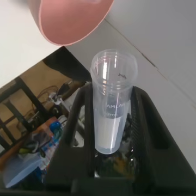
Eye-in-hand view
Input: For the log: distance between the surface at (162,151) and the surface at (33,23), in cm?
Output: 32.0 cm.
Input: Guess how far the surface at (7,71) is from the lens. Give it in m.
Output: 0.362 m.
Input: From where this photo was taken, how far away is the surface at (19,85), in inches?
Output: 36.3 in.
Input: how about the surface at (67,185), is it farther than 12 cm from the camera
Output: No.
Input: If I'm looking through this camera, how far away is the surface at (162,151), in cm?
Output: 7.7 cm.
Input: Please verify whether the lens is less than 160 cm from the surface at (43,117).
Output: Yes.
